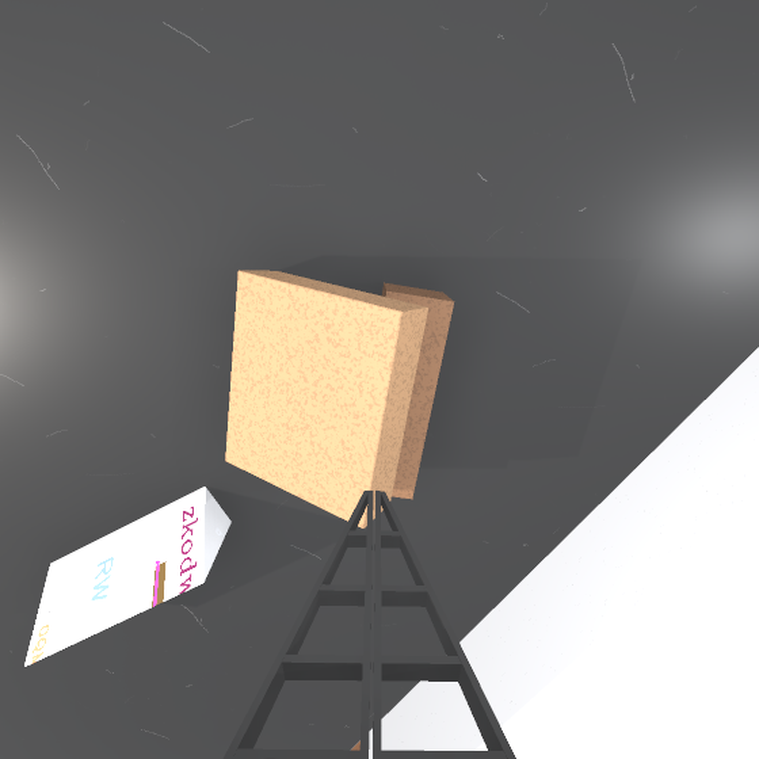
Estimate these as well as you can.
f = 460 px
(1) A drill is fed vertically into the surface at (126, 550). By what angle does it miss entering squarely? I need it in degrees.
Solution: 61°
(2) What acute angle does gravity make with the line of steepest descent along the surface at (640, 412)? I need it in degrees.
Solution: 90°
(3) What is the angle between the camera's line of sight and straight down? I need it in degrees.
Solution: 18°
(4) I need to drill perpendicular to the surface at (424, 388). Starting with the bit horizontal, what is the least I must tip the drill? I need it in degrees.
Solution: 90°
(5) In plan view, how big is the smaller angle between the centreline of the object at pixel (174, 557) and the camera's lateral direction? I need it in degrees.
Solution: 28°
